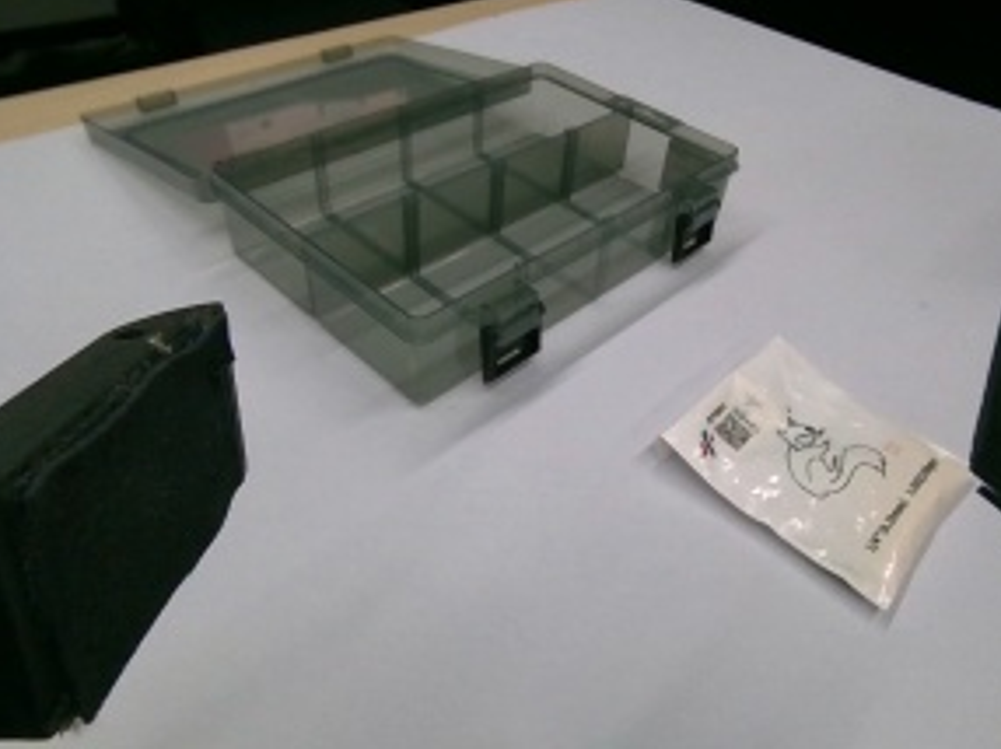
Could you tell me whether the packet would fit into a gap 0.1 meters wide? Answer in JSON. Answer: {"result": true}
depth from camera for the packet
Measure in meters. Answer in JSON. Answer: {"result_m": 0.249}
